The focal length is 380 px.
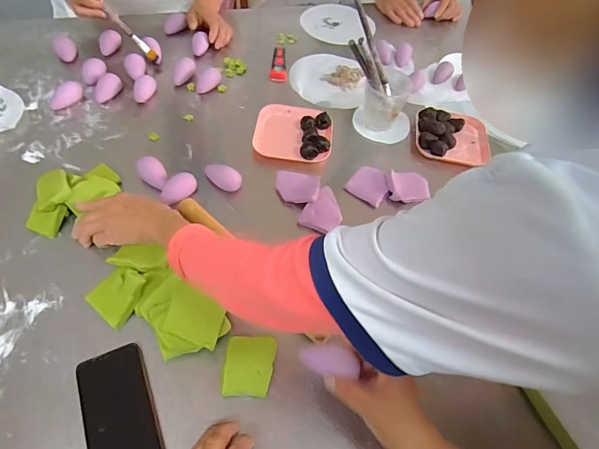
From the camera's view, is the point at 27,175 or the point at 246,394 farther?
the point at 27,175

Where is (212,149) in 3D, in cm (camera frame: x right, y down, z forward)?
(-16.3, -14.0, 71.3)

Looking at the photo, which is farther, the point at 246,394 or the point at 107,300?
the point at 107,300

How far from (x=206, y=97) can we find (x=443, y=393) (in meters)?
0.70

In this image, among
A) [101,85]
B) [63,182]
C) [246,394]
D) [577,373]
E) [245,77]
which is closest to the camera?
[577,373]

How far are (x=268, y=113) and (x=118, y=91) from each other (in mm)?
307

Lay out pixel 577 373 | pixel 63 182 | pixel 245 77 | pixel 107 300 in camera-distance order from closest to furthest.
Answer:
pixel 577 373 < pixel 107 300 < pixel 63 182 < pixel 245 77

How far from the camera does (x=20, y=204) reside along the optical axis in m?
0.60

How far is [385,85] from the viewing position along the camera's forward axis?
74.5 centimetres

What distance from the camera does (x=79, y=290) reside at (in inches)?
20.78

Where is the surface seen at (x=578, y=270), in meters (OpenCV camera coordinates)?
(0.130, 0.021, 0.176)

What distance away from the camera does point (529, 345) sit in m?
0.21

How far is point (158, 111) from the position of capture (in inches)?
30.19

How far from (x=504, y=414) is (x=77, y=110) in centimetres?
87.6

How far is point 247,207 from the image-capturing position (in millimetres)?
642

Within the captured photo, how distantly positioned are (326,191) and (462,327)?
452mm

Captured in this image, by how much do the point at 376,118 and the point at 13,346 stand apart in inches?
27.65

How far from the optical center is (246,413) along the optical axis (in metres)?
0.46

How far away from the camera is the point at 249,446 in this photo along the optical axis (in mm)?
406

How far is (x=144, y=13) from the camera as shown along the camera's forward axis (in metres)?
0.99

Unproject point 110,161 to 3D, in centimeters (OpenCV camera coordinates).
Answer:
(-33.5, -11.1, 67.3)

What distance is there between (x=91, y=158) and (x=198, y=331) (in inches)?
15.93

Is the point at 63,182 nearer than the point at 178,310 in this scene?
No
